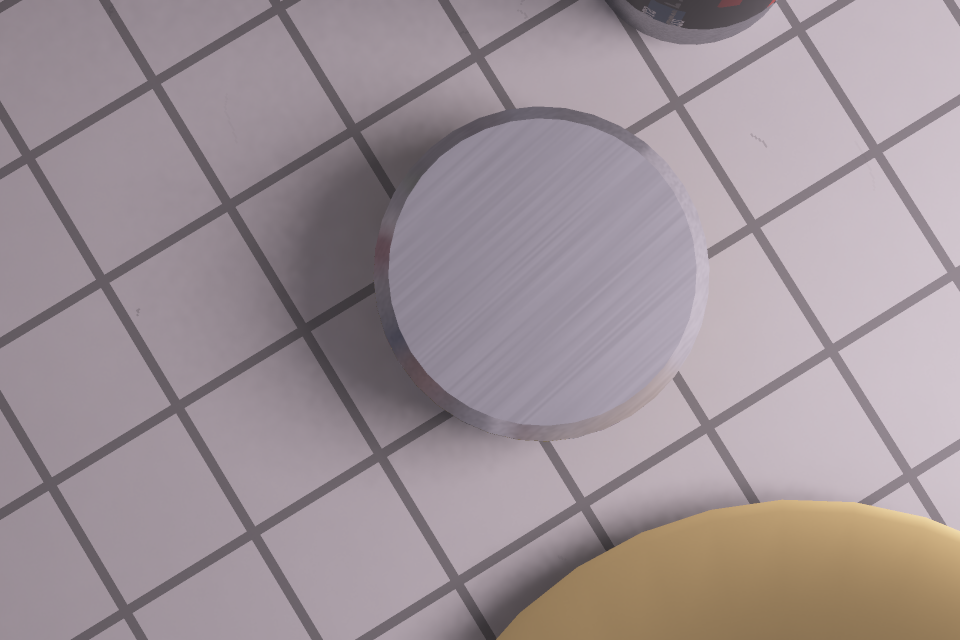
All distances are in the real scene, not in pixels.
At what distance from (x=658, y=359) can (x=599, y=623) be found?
0.074m

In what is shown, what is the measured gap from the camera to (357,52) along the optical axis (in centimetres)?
34.3

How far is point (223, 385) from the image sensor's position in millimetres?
337

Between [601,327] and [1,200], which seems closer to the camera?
[601,327]

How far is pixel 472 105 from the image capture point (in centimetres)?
34.2

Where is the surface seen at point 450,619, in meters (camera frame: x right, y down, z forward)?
(-0.008, 0.082, 0.334)

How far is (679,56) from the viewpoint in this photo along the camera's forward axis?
0.343m

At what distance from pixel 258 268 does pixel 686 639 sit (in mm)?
154

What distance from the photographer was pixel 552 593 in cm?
32.0

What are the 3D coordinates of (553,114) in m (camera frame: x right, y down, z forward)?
(0.019, -0.052, 0.308)

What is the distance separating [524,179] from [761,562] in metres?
0.119

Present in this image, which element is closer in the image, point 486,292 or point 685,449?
point 486,292

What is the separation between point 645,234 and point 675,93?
5.8cm

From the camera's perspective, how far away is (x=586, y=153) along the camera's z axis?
1.005 ft

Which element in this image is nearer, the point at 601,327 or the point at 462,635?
the point at 601,327

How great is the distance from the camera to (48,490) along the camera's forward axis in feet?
1.100

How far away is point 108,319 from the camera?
0.338 m
